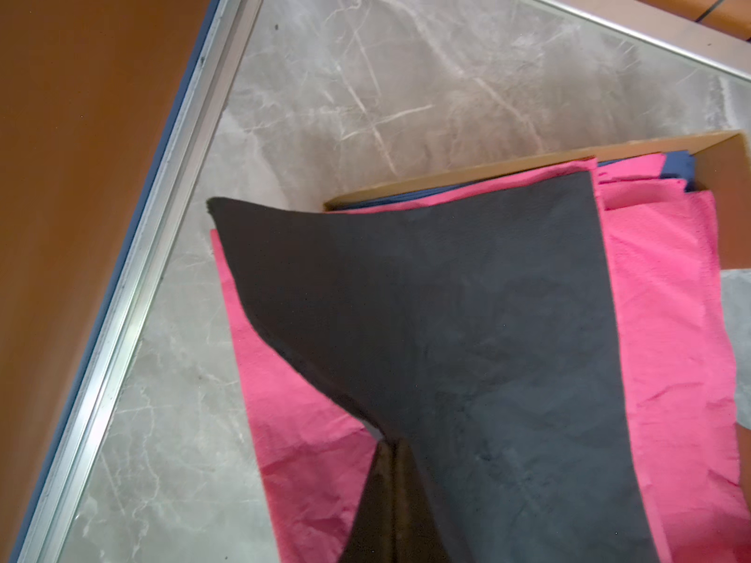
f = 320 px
how much left or right till im lined up with the cardboard box at 726,175
Use a full sentence.
Answer: For the fingers to line up with the cardboard box at 726,175, the hand should shift 16.5cm right.
What's the range from the camera to the cardboard box at 726,175? Use a full sentence.
Answer: The cardboard box at 726,175 has a depth from the camera of 15.7cm.
